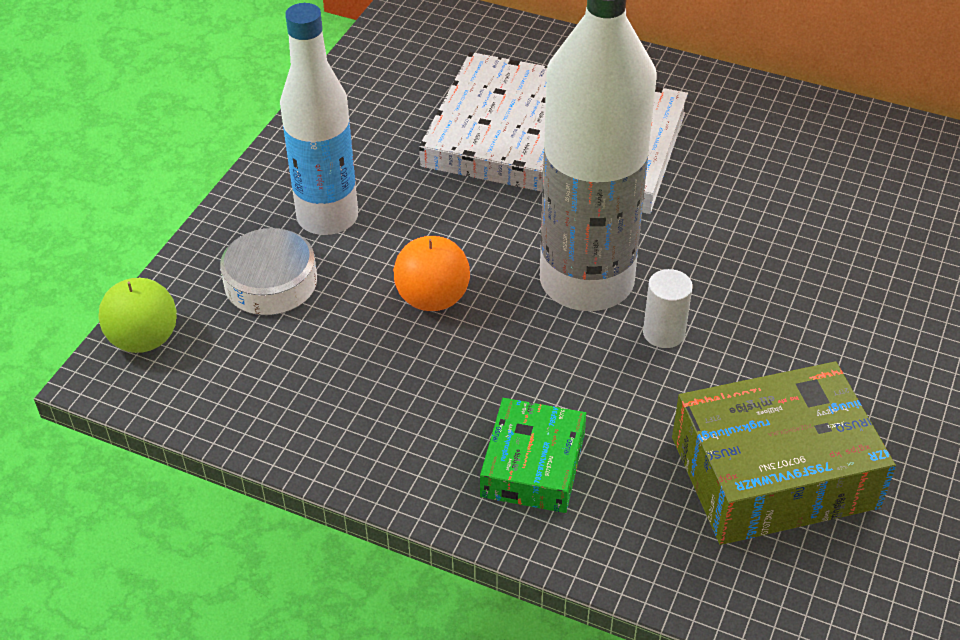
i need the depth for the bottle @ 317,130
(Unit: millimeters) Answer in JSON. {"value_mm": 1222}
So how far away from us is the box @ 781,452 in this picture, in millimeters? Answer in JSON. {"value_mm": 1064}
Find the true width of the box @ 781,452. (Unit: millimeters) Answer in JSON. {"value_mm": 149}
